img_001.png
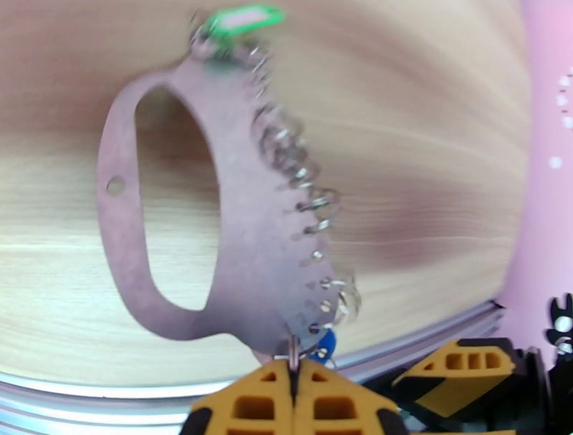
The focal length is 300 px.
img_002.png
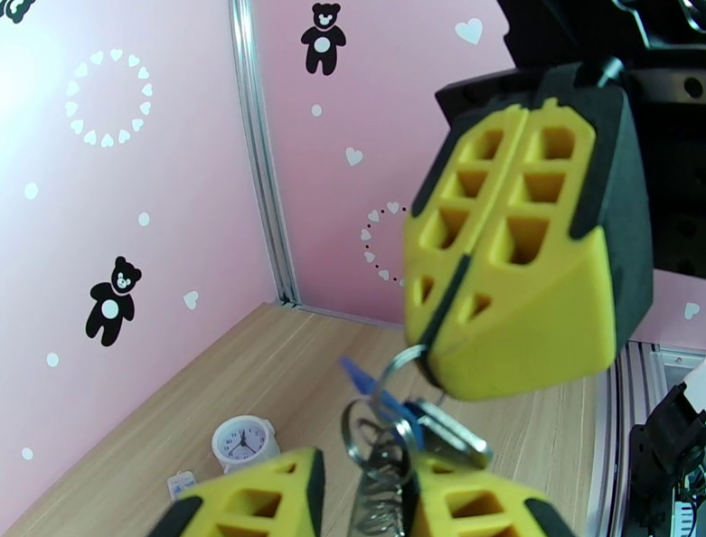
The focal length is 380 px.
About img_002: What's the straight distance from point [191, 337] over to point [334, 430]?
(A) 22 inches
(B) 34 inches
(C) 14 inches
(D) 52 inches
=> C
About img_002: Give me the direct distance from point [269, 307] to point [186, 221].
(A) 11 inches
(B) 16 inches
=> A
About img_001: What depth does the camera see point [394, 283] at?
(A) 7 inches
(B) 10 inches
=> B
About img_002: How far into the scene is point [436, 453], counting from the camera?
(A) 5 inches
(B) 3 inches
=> B
